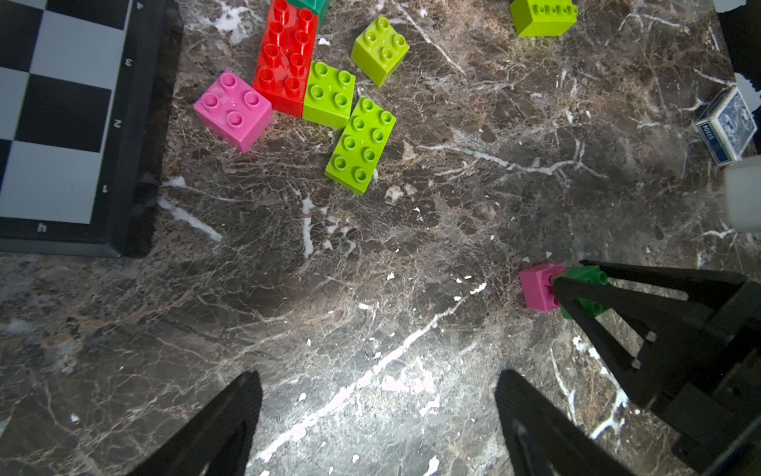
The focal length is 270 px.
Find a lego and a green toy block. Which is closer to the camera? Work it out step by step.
Lego: pixel (231, 108), depth ≈ 16.0 cm
Green toy block: pixel (352, 164), depth ≈ 19.1 cm
Depths: 16.0 < 19.1
Closer to the camera: lego
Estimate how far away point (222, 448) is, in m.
0.075
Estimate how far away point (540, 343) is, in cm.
23.7
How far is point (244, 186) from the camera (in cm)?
17.6
